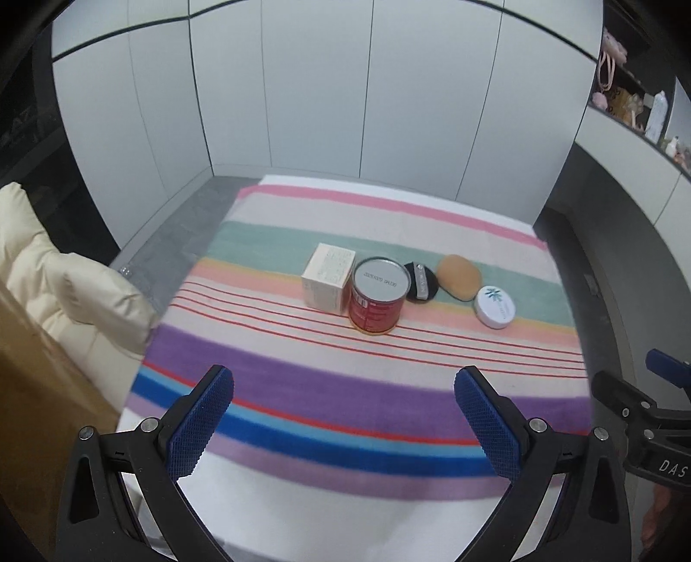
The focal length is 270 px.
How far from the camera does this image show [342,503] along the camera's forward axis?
173 mm

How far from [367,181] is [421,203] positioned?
2.783 ft

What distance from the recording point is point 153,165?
2.973 feet

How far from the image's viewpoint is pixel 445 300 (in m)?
0.307

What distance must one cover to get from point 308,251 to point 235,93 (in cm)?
118.0

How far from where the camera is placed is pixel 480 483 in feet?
0.585

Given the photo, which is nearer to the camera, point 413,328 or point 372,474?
point 372,474

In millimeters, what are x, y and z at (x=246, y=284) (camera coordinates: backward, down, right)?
(-307, -9, -117)

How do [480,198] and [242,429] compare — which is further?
[480,198]

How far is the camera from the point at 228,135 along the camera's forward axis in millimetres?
1137

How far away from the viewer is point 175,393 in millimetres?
219

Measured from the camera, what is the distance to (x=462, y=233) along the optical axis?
1.274ft

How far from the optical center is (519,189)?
3.132 feet

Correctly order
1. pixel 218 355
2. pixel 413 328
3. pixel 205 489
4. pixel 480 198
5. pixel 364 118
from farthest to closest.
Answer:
pixel 480 198 → pixel 364 118 → pixel 413 328 → pixel 218 355 → pixel 205 489

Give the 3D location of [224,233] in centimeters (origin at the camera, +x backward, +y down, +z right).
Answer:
(-36.2, -8.8, -17.8)

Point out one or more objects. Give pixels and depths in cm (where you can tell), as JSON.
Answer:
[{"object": "cardboard box", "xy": [39, 411]}, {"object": "cream padded chair", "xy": [65, 281]}, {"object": "cream carton", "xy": [328, 277], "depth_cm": 25.4}, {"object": "striped cloth", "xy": [346, 389], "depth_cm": 23.9}, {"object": "tan sponge", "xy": [459, 277], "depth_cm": 31.1}, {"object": "white round compact", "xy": [495, 306], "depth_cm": 28.4}]

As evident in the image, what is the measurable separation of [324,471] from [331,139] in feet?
3.976

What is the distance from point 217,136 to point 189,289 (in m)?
1.300
